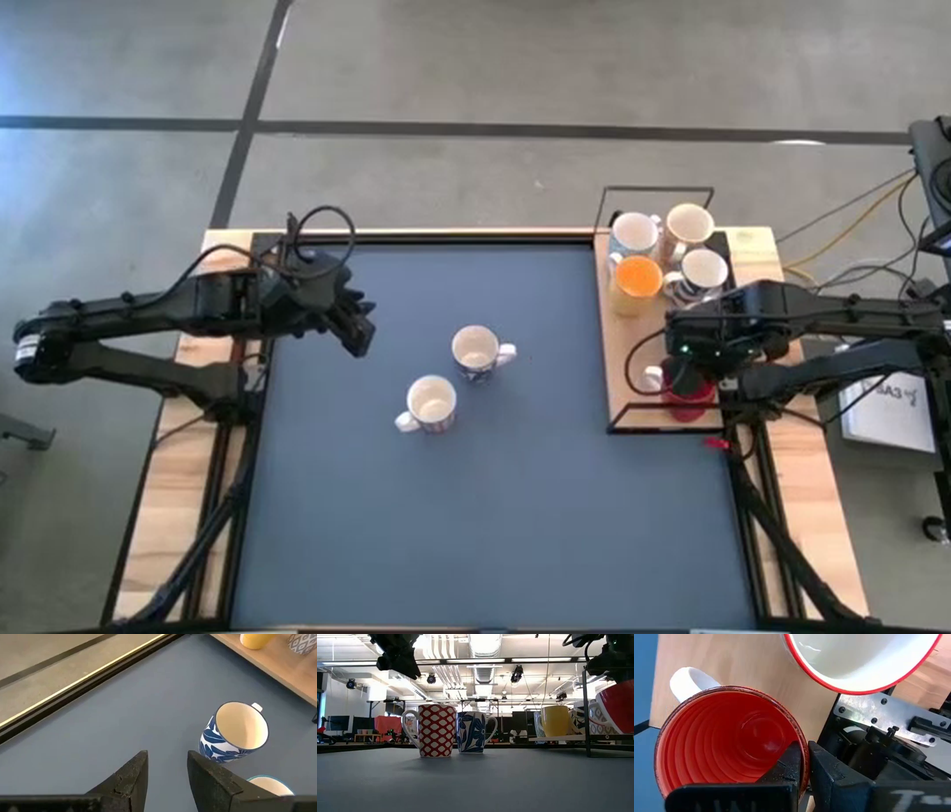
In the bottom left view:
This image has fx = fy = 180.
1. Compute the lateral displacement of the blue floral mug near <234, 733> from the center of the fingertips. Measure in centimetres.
right 12.9
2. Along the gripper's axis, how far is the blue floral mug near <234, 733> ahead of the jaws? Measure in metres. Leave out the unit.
0.187
